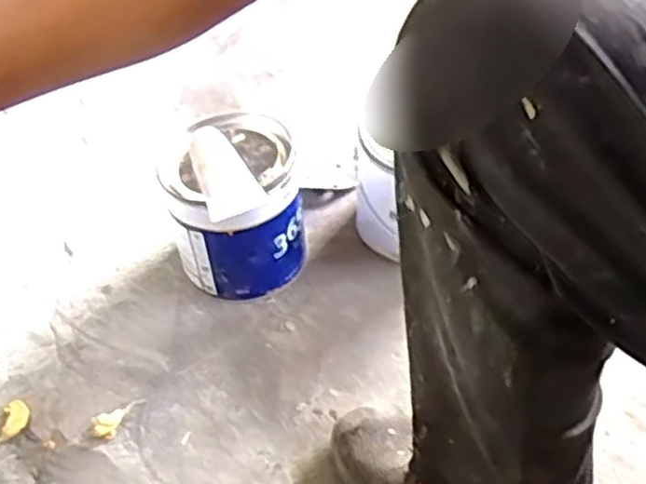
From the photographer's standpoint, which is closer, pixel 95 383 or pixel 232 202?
pixel 232 202

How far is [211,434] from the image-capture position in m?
0.73

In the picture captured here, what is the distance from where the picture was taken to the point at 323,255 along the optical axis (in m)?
0.88

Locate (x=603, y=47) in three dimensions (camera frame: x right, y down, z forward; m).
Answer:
(0.124, -0.086, 0.330)

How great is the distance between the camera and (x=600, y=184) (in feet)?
1.11

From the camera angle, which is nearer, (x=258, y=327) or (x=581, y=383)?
(x=581, y=383)

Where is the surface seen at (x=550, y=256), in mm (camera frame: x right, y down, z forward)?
(113, 7, 370)

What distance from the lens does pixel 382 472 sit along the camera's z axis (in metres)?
0.64

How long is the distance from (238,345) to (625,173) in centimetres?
53.5

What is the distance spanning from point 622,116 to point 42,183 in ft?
2.66

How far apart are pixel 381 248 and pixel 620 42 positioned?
1.754 feet

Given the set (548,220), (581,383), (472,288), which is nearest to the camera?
(548,220)

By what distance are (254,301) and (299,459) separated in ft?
0.65

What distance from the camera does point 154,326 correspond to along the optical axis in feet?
2.69

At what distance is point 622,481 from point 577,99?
47.6 centimetres

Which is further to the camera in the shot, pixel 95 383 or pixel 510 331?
pixel 95 383

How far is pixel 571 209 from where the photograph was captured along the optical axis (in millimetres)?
351

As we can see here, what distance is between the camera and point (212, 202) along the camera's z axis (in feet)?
2.32

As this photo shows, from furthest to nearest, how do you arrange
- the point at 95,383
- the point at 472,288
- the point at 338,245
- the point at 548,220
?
the point at 338,245
the point at 95,383
the point at 472,288
the point at 548,220

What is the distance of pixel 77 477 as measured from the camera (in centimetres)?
71.1

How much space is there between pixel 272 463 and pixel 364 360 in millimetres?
140

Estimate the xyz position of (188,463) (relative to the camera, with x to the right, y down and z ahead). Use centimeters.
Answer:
(-13.2, 21.7, 71.5)

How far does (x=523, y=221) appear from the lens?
0.36 m
